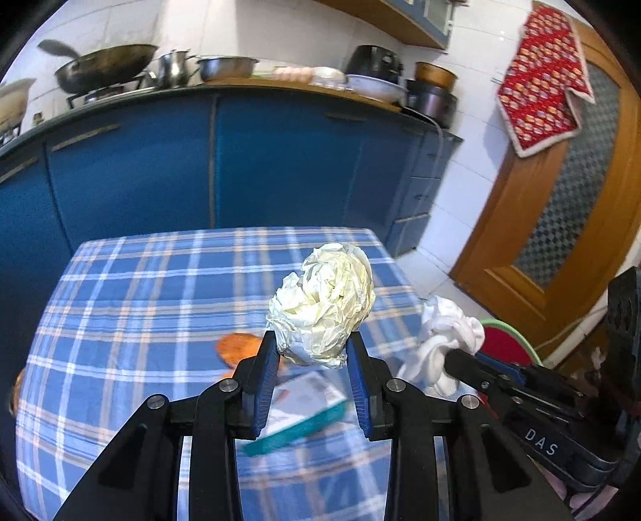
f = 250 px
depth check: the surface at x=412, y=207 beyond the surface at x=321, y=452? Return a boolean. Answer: true
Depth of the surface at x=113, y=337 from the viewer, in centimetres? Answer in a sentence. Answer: That's 20.5 cm.
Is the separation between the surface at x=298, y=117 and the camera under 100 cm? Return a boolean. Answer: true
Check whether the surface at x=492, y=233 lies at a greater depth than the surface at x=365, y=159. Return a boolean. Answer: true
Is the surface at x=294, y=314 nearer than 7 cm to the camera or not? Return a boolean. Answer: false
